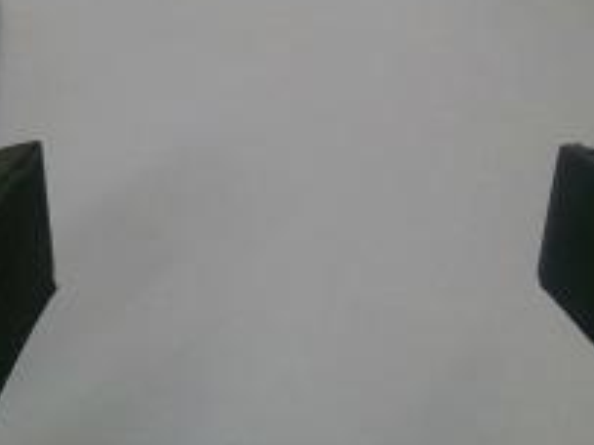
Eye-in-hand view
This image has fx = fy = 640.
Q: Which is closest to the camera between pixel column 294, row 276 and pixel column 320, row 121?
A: Pixel column 294, row 276.
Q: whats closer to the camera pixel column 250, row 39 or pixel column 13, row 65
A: Pixel column 13, row 65.
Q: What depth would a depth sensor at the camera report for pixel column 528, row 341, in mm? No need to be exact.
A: About 226 mm.
